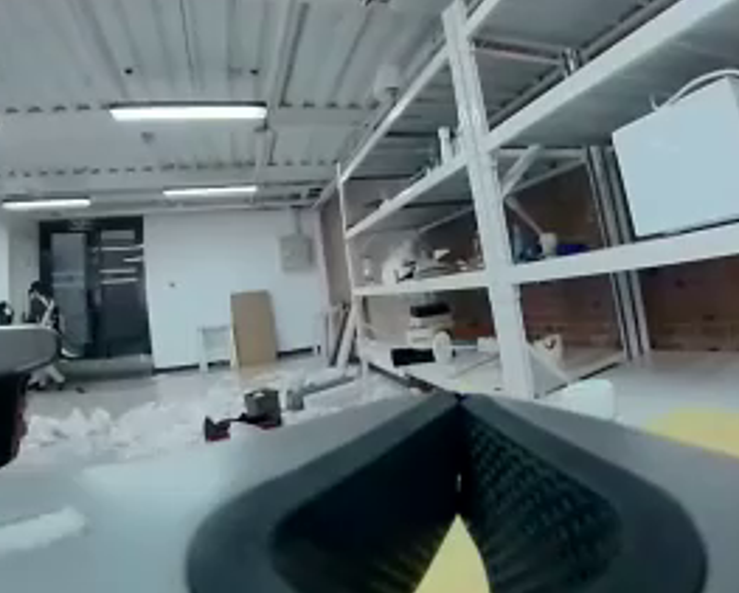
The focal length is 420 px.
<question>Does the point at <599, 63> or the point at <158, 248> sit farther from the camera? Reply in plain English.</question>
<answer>The point at <158, 248> is the more distant one.</answer>
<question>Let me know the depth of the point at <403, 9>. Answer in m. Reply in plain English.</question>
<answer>About 2.00 metres.</answer>
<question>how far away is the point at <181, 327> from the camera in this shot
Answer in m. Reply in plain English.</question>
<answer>It's about 6.45 metres away.</answer>
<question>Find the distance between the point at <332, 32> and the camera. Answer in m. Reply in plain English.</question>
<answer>Somewhere near 2.64 metres.</answer>
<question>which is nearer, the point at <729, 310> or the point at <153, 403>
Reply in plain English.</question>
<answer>The point at <729, 310> is the nearer one.</answer>
